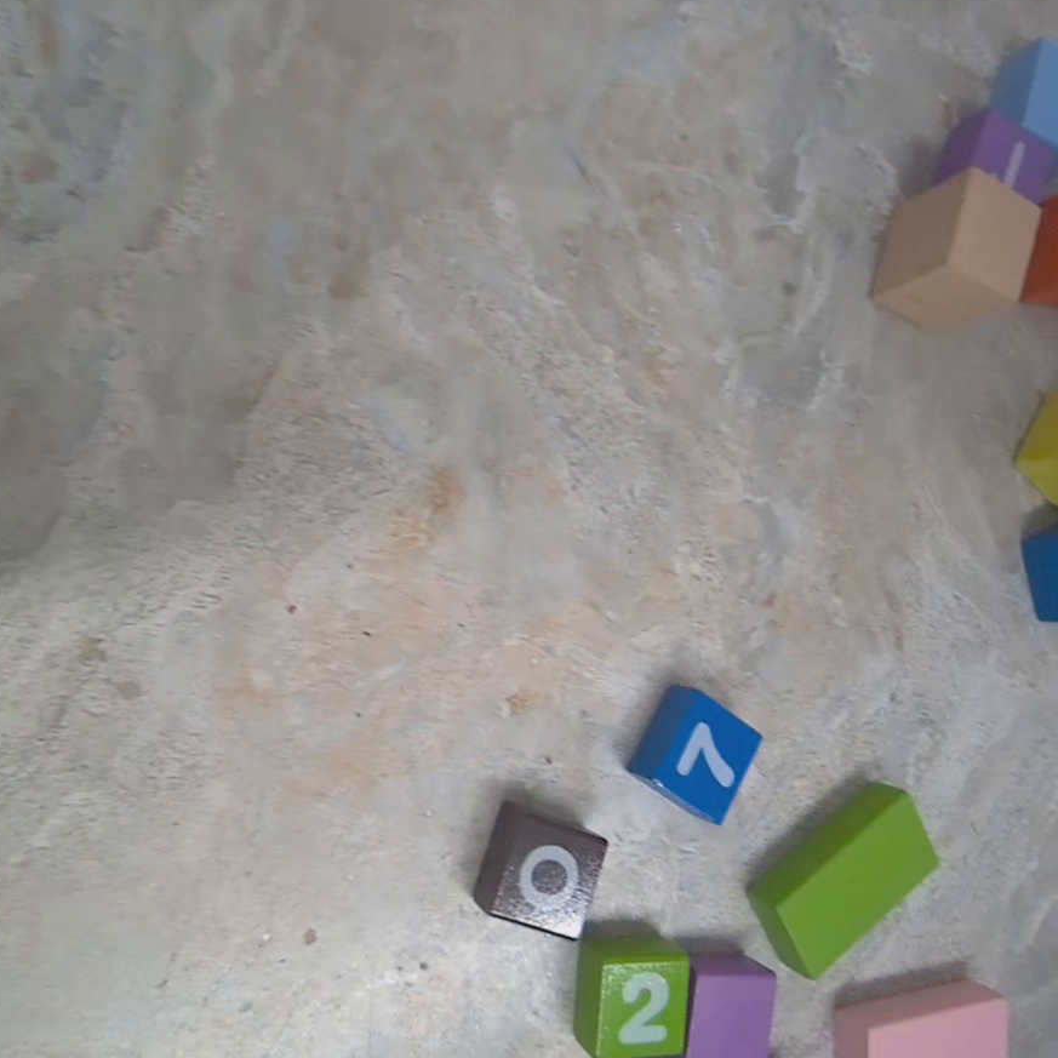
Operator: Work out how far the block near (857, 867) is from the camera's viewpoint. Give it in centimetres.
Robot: 25.7 cm
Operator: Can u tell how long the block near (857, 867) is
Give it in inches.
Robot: 2.5 in
